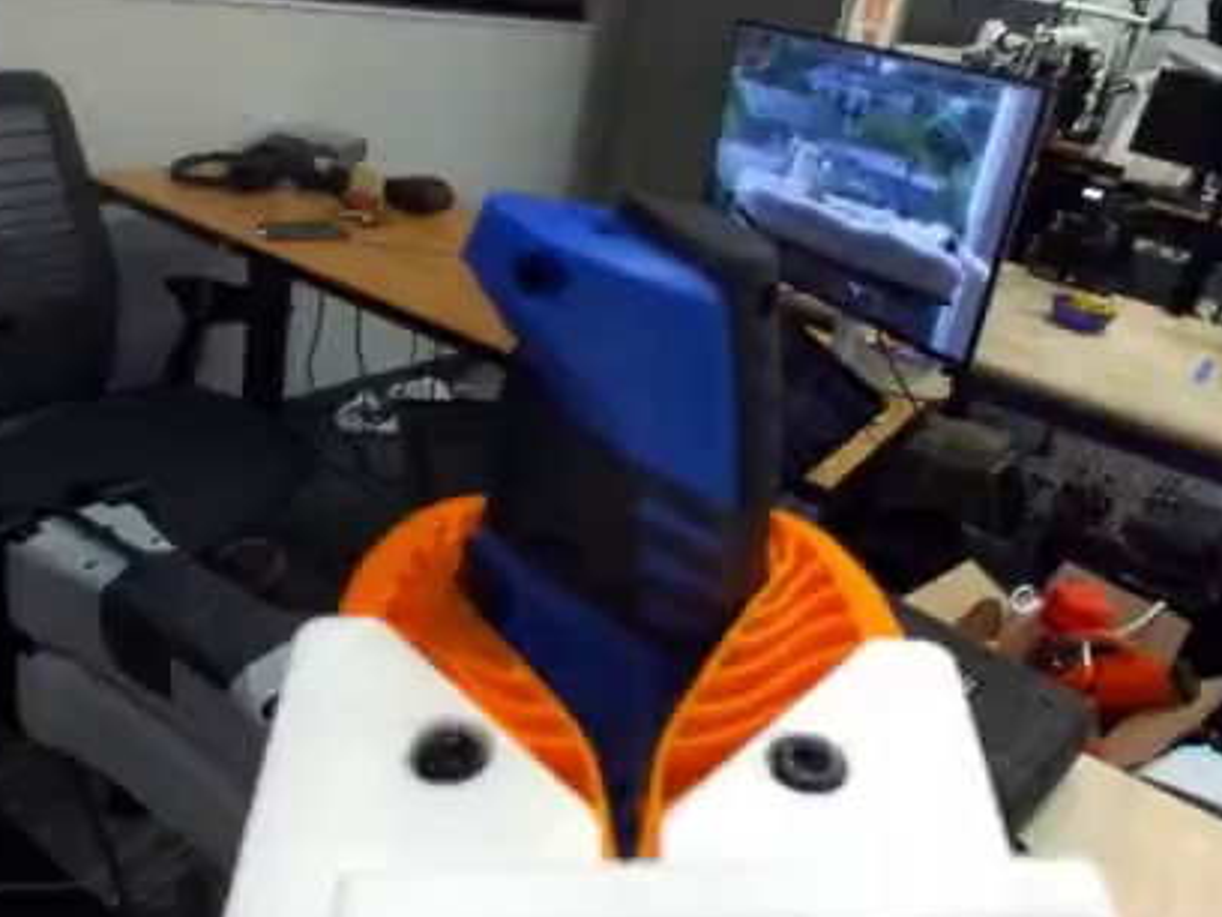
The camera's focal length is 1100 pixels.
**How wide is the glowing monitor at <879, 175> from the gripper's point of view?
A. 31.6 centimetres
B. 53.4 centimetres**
A. 31.6 centimetres

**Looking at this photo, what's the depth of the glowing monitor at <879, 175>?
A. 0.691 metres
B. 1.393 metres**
B. 1.393 metres

